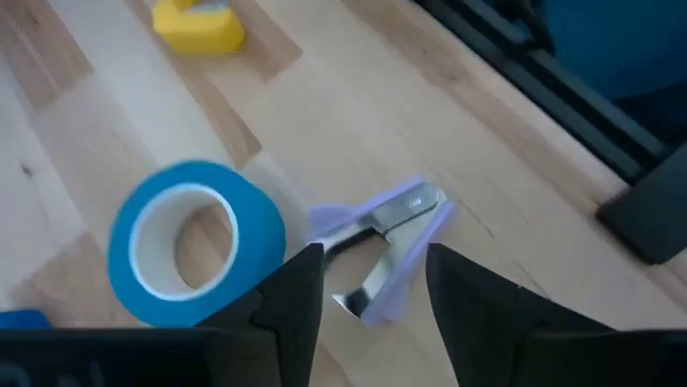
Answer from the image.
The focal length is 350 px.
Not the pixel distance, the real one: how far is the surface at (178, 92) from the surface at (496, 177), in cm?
15.4 cm.
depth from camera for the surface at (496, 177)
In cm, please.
14.0 cm.
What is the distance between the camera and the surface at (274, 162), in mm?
156 mm.
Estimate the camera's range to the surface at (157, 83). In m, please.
0.175 m.
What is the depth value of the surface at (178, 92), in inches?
6.8 in.
